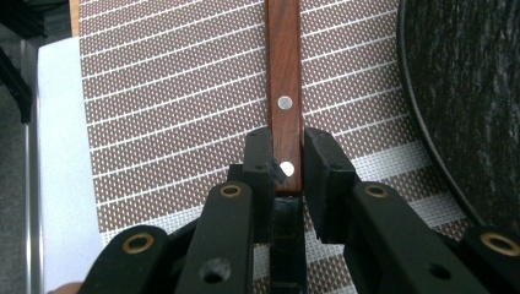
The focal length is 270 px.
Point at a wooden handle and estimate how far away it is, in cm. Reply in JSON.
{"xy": [279, 28], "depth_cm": 10.5}
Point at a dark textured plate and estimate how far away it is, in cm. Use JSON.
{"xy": [458, 34], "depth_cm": 10.4}
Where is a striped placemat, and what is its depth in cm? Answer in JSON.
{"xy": [174, 52], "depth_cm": 13.2}
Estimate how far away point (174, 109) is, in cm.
12.4
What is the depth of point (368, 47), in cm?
12.3
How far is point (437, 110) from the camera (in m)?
0.092
